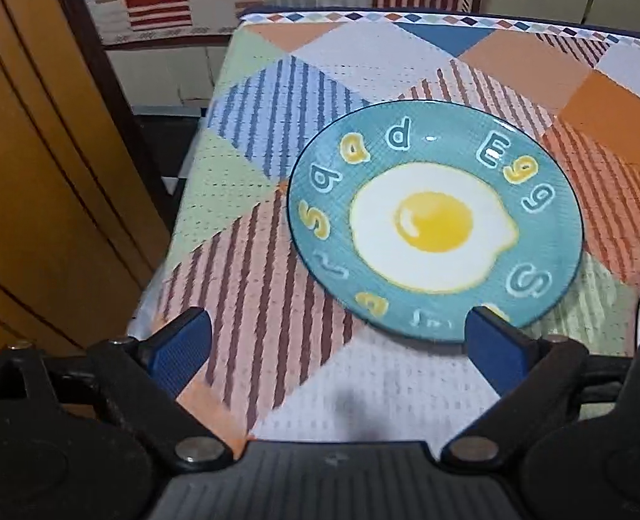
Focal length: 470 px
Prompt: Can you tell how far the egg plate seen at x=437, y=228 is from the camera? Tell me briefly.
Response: The z-distance from the camera to the egg plate seen at x=437, y=228 is 309 mm.

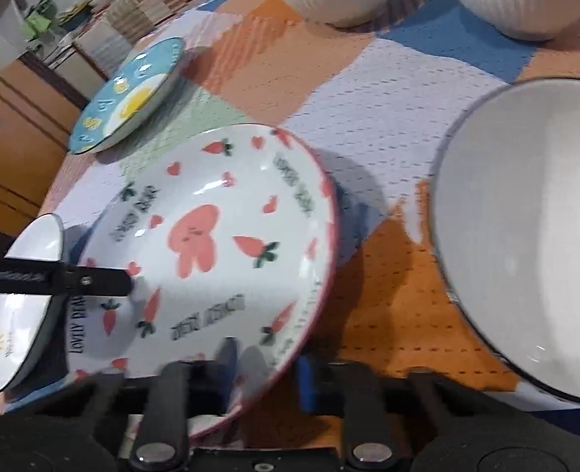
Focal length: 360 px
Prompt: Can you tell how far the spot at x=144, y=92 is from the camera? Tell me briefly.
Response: The z-distance from the camera to the spot at x=144, y=92 is 427 mm.

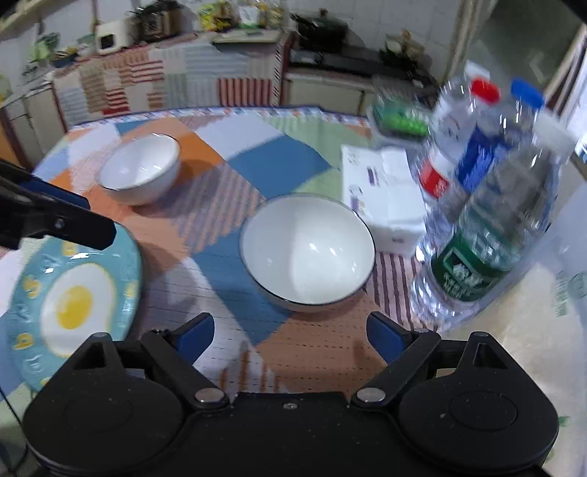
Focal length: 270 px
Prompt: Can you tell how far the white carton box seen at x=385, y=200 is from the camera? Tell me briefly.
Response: The z-distance from the camera to the white carton box seen at x=385, y=200 is 285 mm.

